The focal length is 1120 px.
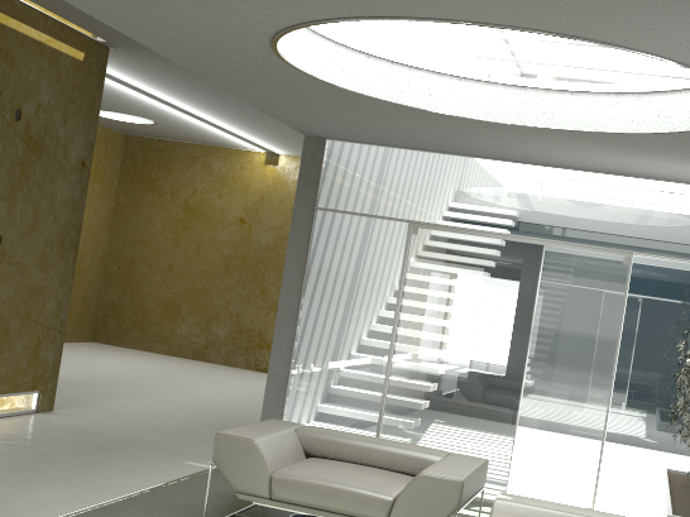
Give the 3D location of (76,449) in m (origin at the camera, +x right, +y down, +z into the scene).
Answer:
(-2.01, 1.43, 8.42)

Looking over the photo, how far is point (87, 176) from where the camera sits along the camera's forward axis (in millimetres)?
10114

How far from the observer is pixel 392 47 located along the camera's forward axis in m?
6.71

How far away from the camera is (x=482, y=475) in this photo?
682 cm

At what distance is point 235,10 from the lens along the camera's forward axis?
5182 mm

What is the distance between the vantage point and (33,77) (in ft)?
29.8

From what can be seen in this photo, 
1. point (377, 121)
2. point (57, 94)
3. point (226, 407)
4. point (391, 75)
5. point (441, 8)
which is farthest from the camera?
point (226, 407)

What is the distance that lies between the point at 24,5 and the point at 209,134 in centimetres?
714

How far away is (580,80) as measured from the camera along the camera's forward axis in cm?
678

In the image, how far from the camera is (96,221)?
1722 centimetres

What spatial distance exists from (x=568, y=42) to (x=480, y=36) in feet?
1.57

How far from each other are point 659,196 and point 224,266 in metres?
9.57

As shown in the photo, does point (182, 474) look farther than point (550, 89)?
Yes

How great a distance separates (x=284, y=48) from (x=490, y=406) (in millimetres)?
3850

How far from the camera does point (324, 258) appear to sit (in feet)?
30.4

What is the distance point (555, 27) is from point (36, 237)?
6.02 metres

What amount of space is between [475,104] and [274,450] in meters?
2.49

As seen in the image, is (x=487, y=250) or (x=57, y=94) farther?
(x=57, y=94)

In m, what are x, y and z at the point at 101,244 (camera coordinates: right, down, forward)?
(-3.76, -0.21, 17.47)

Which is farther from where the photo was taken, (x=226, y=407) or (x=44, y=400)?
(x=226, y=407)

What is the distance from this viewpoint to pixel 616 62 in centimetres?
617

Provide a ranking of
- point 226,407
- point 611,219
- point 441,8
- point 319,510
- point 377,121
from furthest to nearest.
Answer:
point 226,407 > point 611,219 > point 377,121 > point 319,510 > point 441,8

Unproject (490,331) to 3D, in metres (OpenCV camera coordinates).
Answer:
(1.16, 0.58, 8.83)
